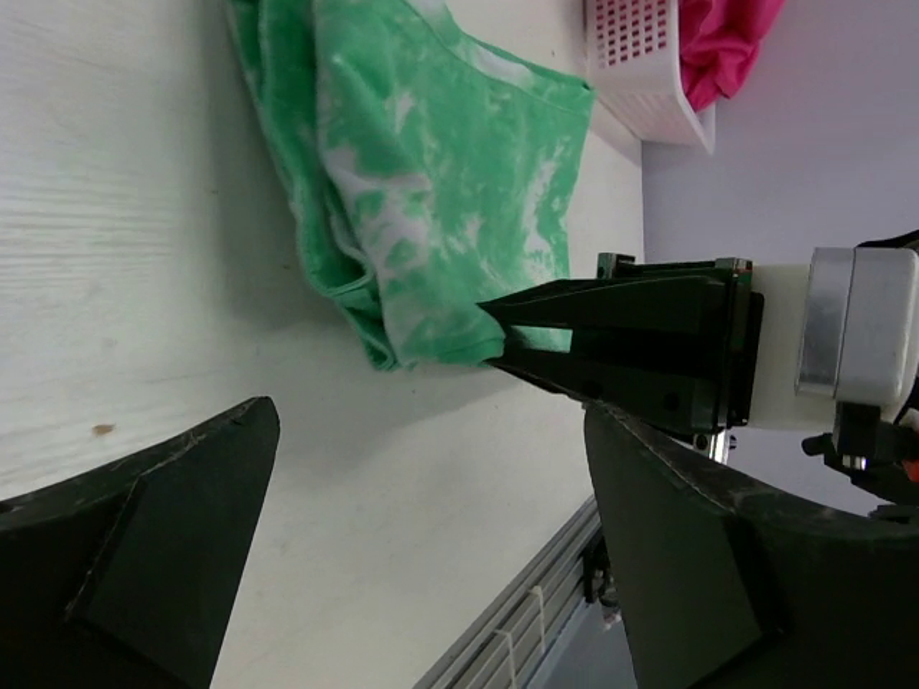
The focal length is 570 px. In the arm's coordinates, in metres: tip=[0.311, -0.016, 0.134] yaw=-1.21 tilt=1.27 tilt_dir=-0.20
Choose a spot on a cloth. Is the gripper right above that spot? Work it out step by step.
Cloth: at (425, 147)
Where the gripper would land: (158, 400)
Error right in the image ≈ 0.105 m
Error up in the image ≈ 0.125 m
Image right, in the arm's axes = (cos(yaw), sin(yaw)) = (cos(-1.21), sin(-1.21)) = (0.353, -0.936)
Image up, in the arm's axes = (-sin(yaw), cos(yaw)) = (0.936, 0.353)
Move = error right * image right + error up * image up = 0.105 * (0.353, -0.936) + 0.125 * (0.936, 0.353) = (0.154, -0.054) m
New position = tip + move = (0.311, -0.016) + (0.154, -0.054) = (0.465, -0.070) m
Distance to move = sqrt(0.154^2 + (-0.054)^2) = 0.163 m
Lined up (within 0.02 m)? 0.163 >= 0.02, so no
